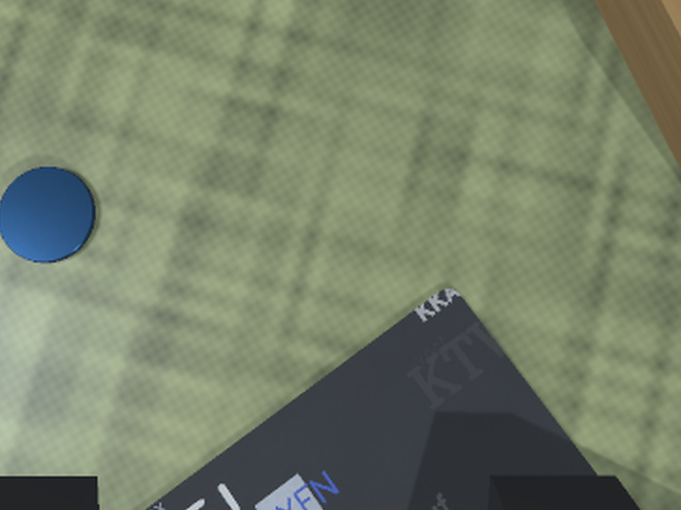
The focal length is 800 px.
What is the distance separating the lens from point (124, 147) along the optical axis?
0.562 ft

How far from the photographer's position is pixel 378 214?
16.8 cm

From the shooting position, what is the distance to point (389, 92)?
0.171m

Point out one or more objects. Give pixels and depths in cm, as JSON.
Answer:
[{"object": "card", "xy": [349, 509], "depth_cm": 16.1}, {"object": "coin", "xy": [45, 214], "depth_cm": 16.8}]

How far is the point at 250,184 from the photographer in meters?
0.170

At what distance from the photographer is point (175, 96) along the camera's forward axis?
0.172 m

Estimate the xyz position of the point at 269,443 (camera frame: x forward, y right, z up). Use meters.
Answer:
(0.163, -0.014, -0.038)

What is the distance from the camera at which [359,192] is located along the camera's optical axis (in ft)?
0.555

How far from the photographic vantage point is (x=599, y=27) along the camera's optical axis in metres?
0.172

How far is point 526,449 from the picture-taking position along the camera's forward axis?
0.531 feet
